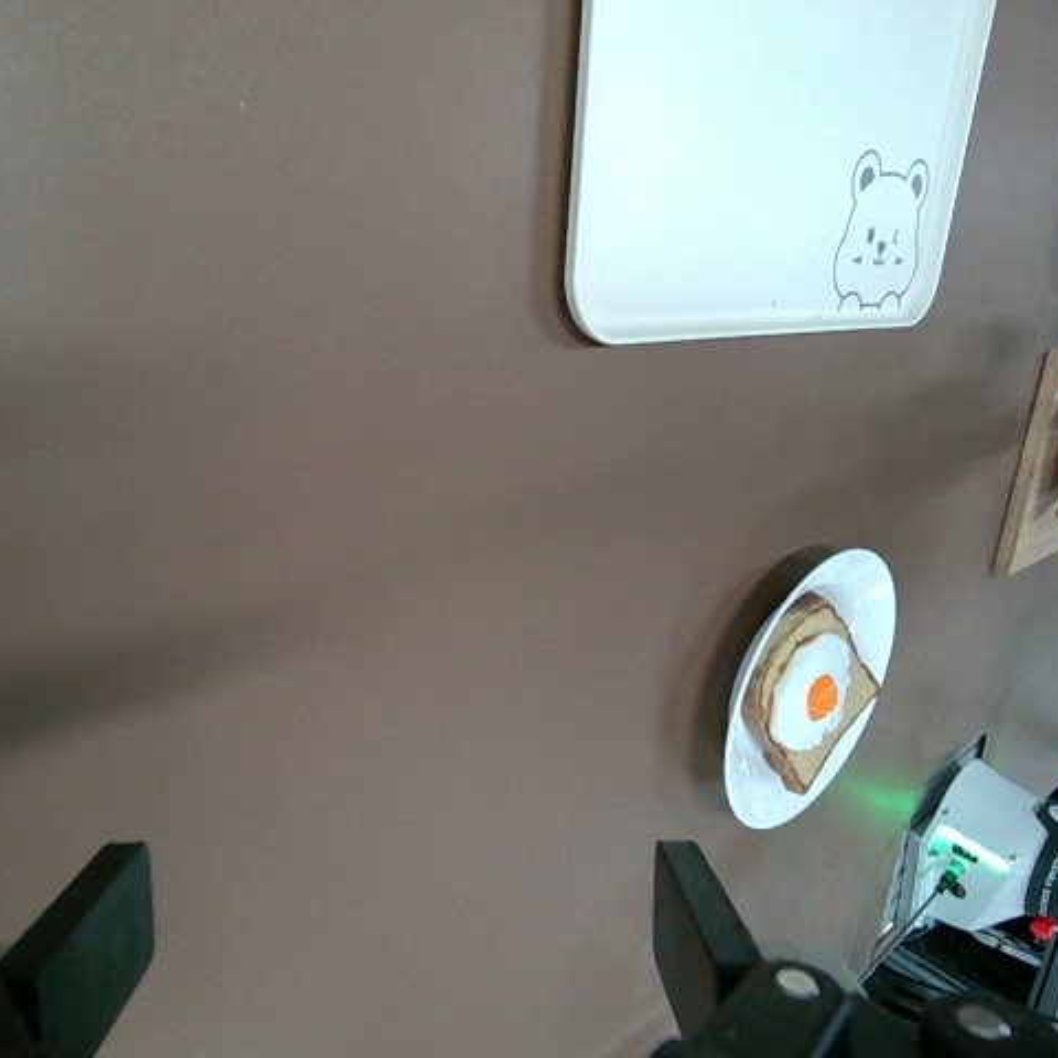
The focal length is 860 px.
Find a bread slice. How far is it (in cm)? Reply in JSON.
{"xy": [812, 616], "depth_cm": 60.5}
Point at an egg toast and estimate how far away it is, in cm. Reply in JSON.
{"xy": [812, 688], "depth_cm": 61.9}
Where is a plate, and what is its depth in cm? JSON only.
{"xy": [856, 583], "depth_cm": 63.8}
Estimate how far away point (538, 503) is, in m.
0.433
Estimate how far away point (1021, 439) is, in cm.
85.3
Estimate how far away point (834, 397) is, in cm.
59.3
